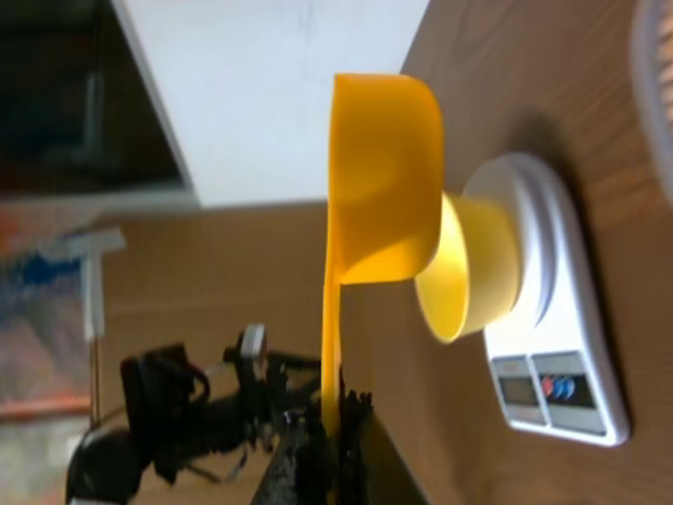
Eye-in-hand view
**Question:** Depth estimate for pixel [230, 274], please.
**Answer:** 119.4 cm

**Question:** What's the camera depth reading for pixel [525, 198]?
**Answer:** 37.1 cm

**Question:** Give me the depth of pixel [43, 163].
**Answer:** 110.2 cm

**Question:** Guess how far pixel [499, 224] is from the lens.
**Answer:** 38.2 cm

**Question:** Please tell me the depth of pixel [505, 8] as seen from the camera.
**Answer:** 45.2 cm

